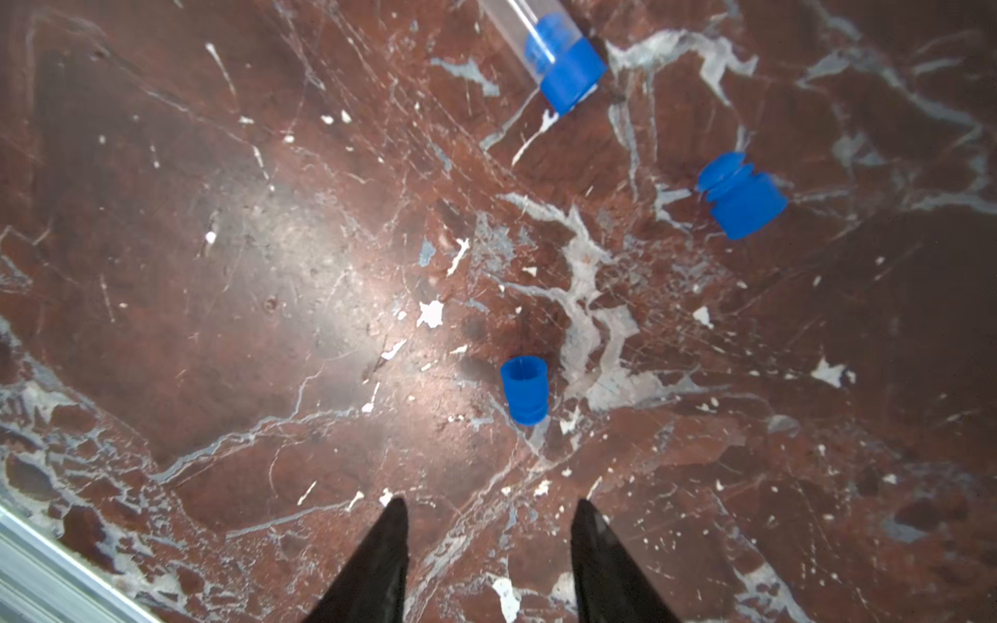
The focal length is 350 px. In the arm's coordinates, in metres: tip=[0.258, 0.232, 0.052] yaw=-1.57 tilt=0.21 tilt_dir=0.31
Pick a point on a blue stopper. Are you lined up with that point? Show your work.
Blue stopper: at (524, 370)
Where the gripper would land: (496, 420)
Error right in the image: about 0.010 m
Error up in the image: about 0.025 m
Image right, in the arm's axes = (cos(yaw), sin(yaw)) = (cos(-1.57), sin(-1.57)) = (0.001, -1.000)
Image up, in the arm's axes = (-sin(yaw), cos(yaw)) = (1.000, 0.001)
Move = error right * image right + error up * image up = 0.010 * (0.001, -1.000) + 0.025 * (1.000, 0.001) = (0.025, -0.010) m
Target = tip + move = (0.258, 0.232) + (0.025, -0.010) = (0.283, 0.222) m
Length of the move = sqrt(0.025^2 + (-0.010)^2) = 0.027 m
Lined up (within 0.02 m)? 0.027 >= 0.02, so no
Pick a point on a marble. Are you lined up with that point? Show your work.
Marble: at (282, 174)
Where the gripper would land: (496, 420)
Error right in the image: about -0.073 m
Error up in the image: about 0.085 m
Image right, in the arm's axes = (cos(yaw), sin(yaw)) = (cos(-1.57), sin(-1.57)) = (0.001, -1.000)
Image up, in the arm's axes = (-sin(yaw), cos(yaw)) = (1.000, 0.001)
Move = error right * image right + error up * image up = -0.073 * (0.001, -1.000) + 0.085 * (1.000, 0.001) = (0.085, 0.073) m
Target = tip + move = (0.258, 0.232) + (0.085, 0.073) = (0.343, 0.305) m
Length of the move = sqrt(0.085^2 + 0.073^2) = 0.112 m
Lined up (within 0.02 m)? 0.112 >= 0.02, so no
